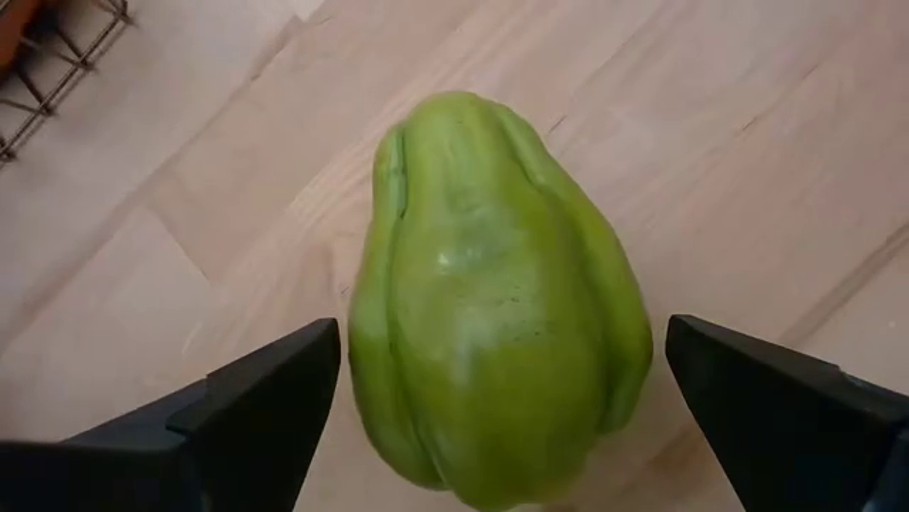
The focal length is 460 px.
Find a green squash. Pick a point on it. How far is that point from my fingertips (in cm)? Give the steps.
Where the fingertips would meet: at (500, 341), depth ≈ 11.0 cm
Green squash: at (490, 305), depth ≈ 8.9 cm
Forward = object depth − fingertip depth = 8.9 − 11.0 = -2.1 cm
Right of the fingertips ≈ -0.4 cm
Down from the fingertips ≈ -1.1 cm
Distance = √(forward² + right² + down²) = √((-2.1)² + (-0.4)² + (-1.1)²) = 2.4 cm
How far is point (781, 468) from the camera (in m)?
0.072
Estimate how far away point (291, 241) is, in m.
0.158
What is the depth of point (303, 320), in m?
0.155
